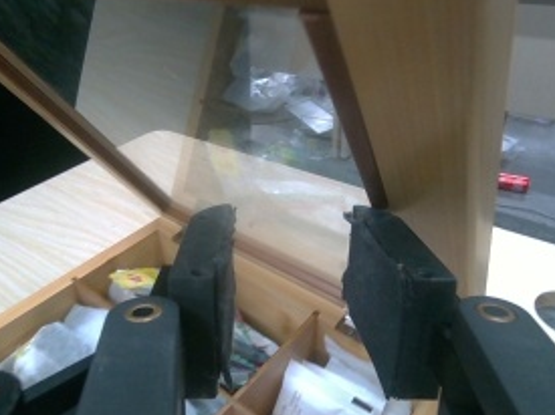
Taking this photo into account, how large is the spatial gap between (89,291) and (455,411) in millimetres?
246

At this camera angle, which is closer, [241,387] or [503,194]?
[241,387]

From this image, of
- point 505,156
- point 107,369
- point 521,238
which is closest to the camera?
point 107,369

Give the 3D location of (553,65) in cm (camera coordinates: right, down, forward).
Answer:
(83.1, -43.0, 137.1)

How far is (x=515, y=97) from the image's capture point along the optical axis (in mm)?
1464

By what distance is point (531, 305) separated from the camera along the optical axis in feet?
1.139

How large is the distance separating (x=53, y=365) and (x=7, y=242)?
250 mm

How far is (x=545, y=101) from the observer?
1.427m

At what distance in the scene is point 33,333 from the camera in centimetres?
25.7

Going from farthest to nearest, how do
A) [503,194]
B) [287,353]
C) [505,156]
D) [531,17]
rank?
[505,156], [503,194], [531,17], [287,353]

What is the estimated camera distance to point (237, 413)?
20.3cm

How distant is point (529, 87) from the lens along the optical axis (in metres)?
1.430

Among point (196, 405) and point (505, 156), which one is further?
point (505, 156)

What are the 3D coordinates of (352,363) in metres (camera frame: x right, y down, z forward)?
(0.040, 0.085, 0.240)

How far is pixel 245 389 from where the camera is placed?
0.207m

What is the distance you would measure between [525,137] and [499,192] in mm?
498

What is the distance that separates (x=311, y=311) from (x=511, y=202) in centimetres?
155.6

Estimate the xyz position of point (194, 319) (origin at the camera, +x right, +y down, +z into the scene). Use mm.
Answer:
(-14, 19, 75)

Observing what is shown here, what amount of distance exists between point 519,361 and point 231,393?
0.570 feet

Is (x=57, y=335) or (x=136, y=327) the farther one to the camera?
(x=57, y=335)

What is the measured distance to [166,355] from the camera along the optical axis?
6.0 cm

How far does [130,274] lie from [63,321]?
0.164 feet

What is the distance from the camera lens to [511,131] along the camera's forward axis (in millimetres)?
2030
